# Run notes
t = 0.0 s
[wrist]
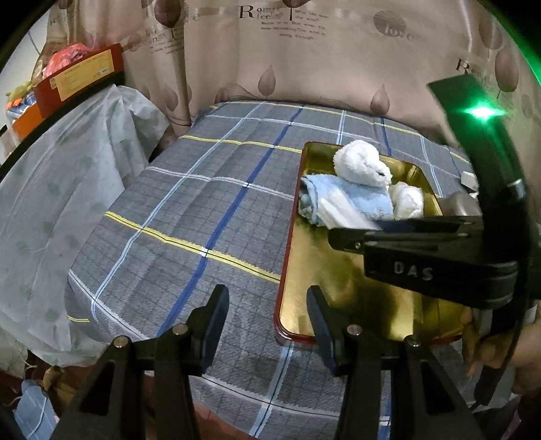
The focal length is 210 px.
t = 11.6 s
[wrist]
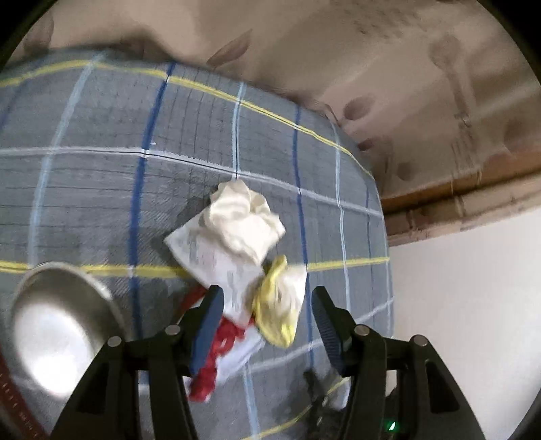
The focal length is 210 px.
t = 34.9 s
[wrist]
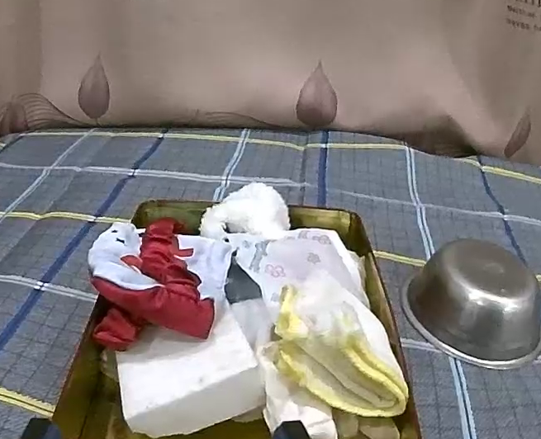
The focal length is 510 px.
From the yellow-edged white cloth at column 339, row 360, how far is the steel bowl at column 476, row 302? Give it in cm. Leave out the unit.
15.6
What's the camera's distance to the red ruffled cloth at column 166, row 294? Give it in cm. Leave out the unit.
23.7
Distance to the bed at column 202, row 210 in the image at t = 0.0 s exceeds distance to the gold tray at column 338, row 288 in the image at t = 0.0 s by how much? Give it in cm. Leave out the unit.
6.1
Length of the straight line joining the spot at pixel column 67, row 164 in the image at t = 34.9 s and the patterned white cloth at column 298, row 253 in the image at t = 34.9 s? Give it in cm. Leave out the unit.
35.6
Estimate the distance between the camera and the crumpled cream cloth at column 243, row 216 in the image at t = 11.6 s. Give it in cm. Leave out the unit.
16.0
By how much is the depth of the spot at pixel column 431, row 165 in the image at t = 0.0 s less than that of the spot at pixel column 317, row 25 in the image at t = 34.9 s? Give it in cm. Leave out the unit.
27.8
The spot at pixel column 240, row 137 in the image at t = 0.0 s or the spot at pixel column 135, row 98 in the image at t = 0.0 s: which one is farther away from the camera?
spot at pixel column 135, row 98 in the image at t = 0.0 s
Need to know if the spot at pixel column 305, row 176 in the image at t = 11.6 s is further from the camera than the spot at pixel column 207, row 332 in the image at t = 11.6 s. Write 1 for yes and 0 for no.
1
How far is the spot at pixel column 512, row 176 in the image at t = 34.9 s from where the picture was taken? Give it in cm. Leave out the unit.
61.0
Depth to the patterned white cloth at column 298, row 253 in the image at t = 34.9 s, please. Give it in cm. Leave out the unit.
33.6
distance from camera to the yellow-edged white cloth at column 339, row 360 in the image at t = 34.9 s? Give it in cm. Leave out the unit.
23.3
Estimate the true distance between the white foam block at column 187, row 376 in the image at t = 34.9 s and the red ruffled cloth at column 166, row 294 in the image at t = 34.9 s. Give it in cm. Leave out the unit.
4.2
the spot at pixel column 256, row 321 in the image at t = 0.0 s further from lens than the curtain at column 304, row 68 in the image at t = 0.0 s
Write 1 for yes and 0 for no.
0
